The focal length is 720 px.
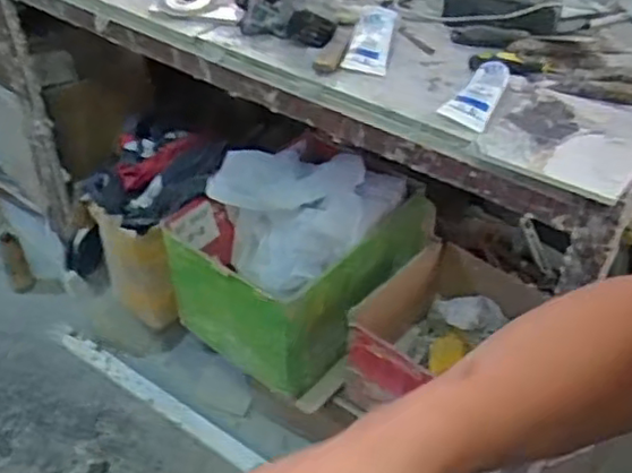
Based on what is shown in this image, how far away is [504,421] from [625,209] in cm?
50.2

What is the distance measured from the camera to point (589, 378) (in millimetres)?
393

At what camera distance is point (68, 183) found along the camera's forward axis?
1781 mm

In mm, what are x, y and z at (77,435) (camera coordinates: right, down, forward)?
(-582, 486, 1768)

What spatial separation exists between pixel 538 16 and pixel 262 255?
715mm

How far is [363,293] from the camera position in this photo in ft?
4.42

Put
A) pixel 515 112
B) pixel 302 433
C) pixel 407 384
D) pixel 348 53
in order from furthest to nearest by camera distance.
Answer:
pixel 302 433 > pixel 407 384 > pixel 348 53 > pixel 515 112

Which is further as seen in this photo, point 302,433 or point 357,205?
point 302,433

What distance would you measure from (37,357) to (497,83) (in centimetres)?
151.1

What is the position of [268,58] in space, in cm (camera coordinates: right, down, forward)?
(-6.9, -26.0, 106.3)

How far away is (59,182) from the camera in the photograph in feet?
5.87

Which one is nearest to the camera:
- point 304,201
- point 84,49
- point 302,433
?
point 304,201

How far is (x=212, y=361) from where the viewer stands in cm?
188.2

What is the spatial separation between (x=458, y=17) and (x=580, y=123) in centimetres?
29.5

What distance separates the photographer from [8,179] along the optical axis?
201.3 centimetres

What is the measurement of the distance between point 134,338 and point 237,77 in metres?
1.10

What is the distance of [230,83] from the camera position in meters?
1.10

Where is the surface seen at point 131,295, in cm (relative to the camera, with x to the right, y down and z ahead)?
(-39.8, 12.9, 156.8)

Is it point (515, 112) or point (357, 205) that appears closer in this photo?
point (515, 112)

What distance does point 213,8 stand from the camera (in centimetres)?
120.6

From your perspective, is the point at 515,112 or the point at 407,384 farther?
the point at 407,384

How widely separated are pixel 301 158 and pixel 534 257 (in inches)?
21.92

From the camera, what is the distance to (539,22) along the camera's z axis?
104.6 cm
